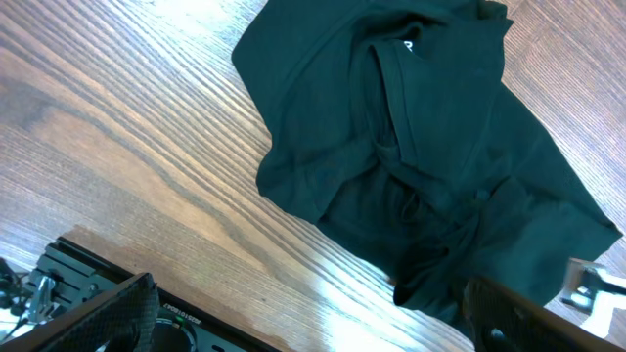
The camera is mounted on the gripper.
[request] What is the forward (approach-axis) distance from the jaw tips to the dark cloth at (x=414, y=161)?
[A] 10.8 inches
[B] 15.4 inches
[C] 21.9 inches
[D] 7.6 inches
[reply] [D] 7.6 inches
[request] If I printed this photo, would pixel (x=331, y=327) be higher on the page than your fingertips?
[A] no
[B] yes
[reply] [A] no
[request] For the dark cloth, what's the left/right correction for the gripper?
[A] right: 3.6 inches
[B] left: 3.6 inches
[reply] [A] right: 3.6 inches
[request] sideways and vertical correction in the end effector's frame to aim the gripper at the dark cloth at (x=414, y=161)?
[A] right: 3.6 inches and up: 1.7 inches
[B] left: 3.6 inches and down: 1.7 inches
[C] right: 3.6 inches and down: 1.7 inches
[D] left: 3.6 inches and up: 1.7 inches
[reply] [C] right: 3.6 inches and down: 1.7 inches
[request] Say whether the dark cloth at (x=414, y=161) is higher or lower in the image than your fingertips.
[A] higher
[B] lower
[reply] [A] higher
